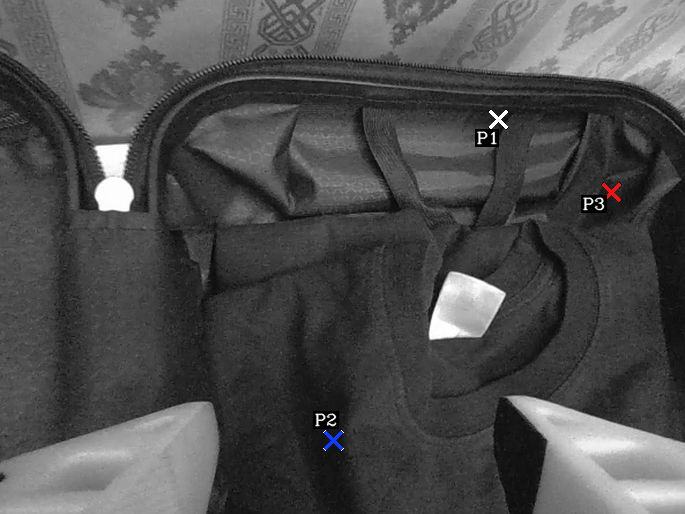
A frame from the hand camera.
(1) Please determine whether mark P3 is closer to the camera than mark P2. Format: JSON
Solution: {"result": false}
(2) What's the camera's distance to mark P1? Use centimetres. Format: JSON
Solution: {"result_cm": 25.6}
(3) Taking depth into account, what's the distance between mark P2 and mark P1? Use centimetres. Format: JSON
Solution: {"result_cm": 19.4}
